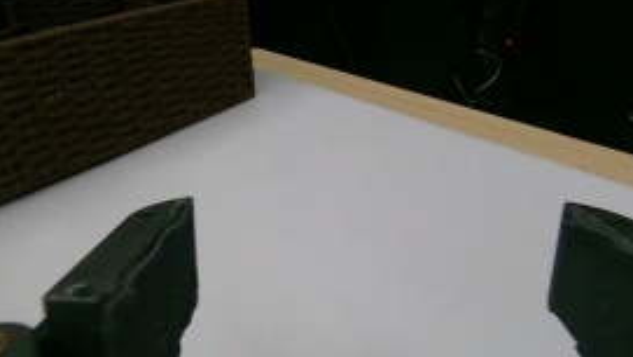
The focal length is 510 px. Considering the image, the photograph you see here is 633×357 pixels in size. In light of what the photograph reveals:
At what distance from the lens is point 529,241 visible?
1.163 feet

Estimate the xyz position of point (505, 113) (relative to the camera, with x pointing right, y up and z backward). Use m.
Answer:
(0.694, 0.239, -1.854)

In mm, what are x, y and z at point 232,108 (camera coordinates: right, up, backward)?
(-93, 77, -565)

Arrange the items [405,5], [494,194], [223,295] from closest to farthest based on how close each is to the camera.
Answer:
[223,295], [494,194], [405,5]

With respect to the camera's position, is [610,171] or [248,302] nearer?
[248,302]

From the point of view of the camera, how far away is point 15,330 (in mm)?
65

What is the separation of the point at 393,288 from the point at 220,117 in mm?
302

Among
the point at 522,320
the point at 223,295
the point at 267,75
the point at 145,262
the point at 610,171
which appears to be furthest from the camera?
the point at 267,75

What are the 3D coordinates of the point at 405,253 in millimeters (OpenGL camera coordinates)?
(62, -52, -352)

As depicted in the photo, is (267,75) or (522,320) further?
(267,75)

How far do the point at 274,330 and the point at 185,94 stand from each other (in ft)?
0.975

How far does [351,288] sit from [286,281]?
0.143 ft

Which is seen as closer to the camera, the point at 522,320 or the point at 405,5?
the point at 522,320

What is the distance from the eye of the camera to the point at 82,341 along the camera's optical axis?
0.215 ft

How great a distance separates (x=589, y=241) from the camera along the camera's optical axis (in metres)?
0.087

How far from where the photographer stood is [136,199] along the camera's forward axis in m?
0.423

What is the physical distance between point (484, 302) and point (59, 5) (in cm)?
61.5

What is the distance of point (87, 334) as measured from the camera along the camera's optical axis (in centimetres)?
6.5

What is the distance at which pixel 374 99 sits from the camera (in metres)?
0.613

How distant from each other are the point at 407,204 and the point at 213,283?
0.162 meters

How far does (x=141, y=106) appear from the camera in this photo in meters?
0.482

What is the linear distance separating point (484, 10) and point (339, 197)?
1.586m

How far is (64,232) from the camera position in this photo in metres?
0.392
